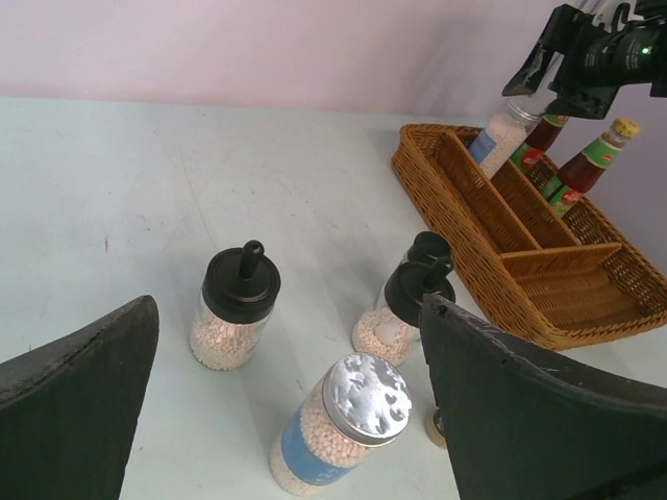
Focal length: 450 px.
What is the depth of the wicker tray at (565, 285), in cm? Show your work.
Physical size: about 40.6 cm
Edges: (408, 125), (616, 339)
Size in pixels = sqrt((616 - 408)^2 + (339 - 125)^2) = 298 px
Depth = focal length * physical size / size in pixels = 450 * 40.6 / 298 = 61.3 cm
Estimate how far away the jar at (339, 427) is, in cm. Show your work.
Physical size: about 5.2 cm
Edges: (308, 396), (367, 455)
Size in pixels = sqrt((367 - 308)^2 + (455 - 396)^2) = 83 px
Depth = focal length * physical size / size in pixels = 450 * 5.2 / 83 = 28.2 cm
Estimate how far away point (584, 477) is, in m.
0.067
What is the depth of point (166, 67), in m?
0.636
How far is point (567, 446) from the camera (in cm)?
7.0
